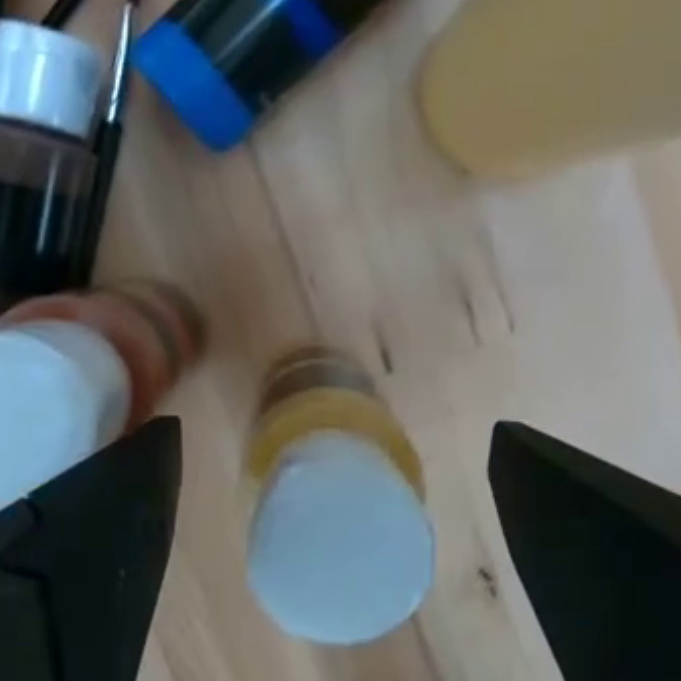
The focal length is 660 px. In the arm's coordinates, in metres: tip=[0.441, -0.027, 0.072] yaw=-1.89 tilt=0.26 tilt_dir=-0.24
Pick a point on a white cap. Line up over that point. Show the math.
White cap: at (341, 536)
Spot straight below the gripper: (339, 444)
Error right in the picture ≈ -0.001 m
Error up in the picture ≈ -0.009 m
Picture right, in the arm's axes = (cos(yaw), sin(yaw)) = (cos(-1.89), sin(-1.89)) = (-0.314, -0.949)
Picture up, in the arm's axes = (-sin(yaw), cos(yaw)) = (0.949, -0.314)
Move = error right · picture right + error up · picture up = -0.001 · (-0.314, -0.949) + (-0.009) · (0.949, -0.314) = (-0.008, 0.004) m
New position = tip + move = (0.441, -0.027) + (-0.008, 0.004) = (0.433, -0.023) m
Length of the move = √((-0.008)² + 0.004²) = 0.009 m
Lined up before moving (within 0.02 m)? 0.009 < 0.02, so yes
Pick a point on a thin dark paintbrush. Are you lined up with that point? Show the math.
Thin dark paintbrush: at (65, 3)
Spot straight below the gripper: (339, 444)
Error right in the picture ≈ -0.069 m
Error up in the picture ≈ 0.099 m
Picture right, in the arm's axes = (cos(yaw), sin(yaw)) = (cos(-1.89), sin(-1.89)) = (-0.314, -0.949)
Picture up, in the arm's axes = (-sin(yaw), cos(yaw)) = (0.949, -0.314)
Move = error right · picture right + error up · picture up = -0.069 · (-0.314, -0.949) + 0.099 · (0.949, -0.314) = (0.116, 0.034) m
New position = tip + move = (0.441, -0.027) + (0.116, 0.034) = (0.557, 0.007) m
Length of the move = √(0.116² + 0.034²) = 0.121 m
Lined up (within 0.02 m)? 0.121 ≥ 0.02, so no
